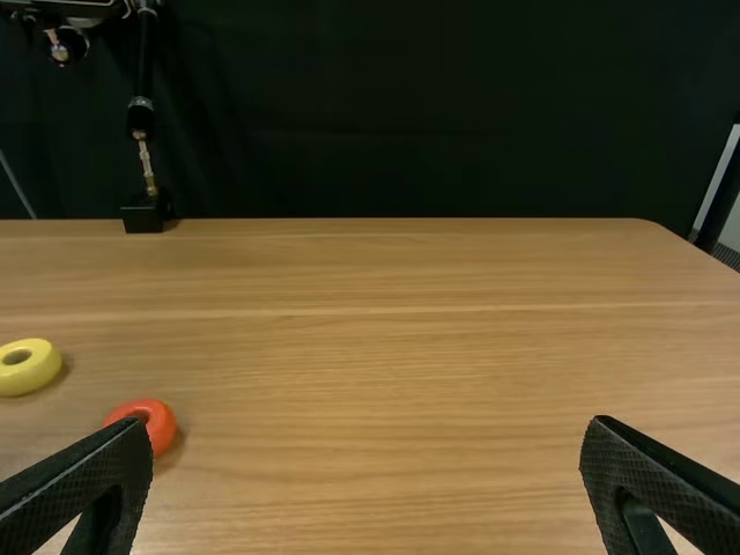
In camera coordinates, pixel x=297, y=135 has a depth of 67.6 centimeters.
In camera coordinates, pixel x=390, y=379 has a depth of 34.4 centimeters.
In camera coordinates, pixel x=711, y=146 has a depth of 70.7 centimeters.
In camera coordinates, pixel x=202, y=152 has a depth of 68.3 centimeters.
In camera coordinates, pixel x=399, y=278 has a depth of 48.3 centimeters.
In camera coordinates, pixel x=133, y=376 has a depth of 34.0 centimeters.
